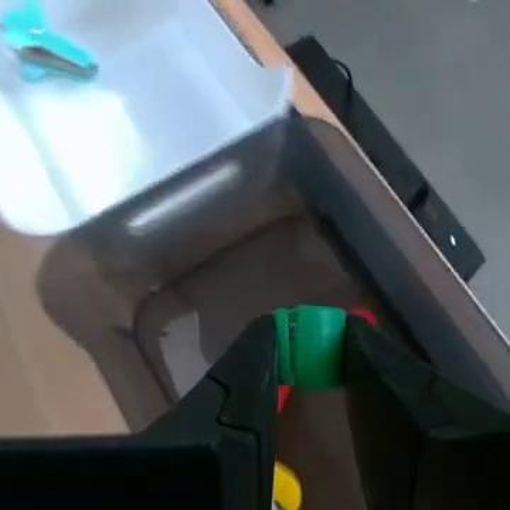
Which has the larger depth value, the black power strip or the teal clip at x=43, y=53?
The black power strip.
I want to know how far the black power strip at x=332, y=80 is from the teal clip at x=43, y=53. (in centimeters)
About 52.2 cm.
